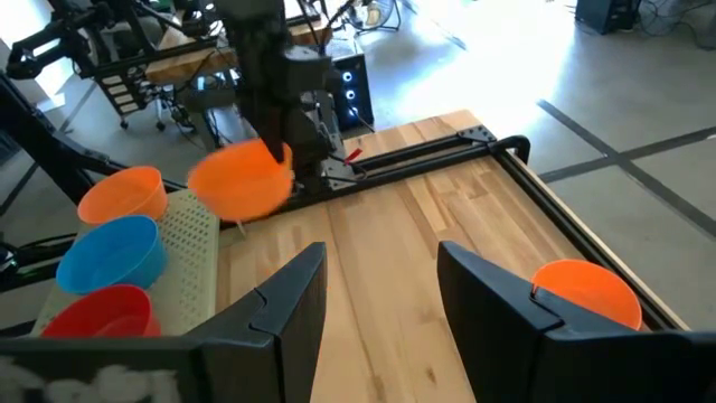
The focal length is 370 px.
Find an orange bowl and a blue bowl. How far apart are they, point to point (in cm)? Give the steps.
Orange bowl: pixel (242, 166), depth ≈ 44.9 cm
Blue bowl: pixel (118, 255), depth ≈ 48.3 cm
Gap across the image ≈ 21.3 cm
Depth gap = 48.3 − 44.9 = 3.4 cm
Straight-line distance = √(gap across the image² + depth gap²) = √(21.3² + 3.4²) = 21.6 cm
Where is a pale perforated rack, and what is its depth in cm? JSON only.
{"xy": [182, 291], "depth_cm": 43.5}
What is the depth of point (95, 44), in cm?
148.5
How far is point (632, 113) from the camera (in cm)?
213.5
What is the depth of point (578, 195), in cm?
172.8
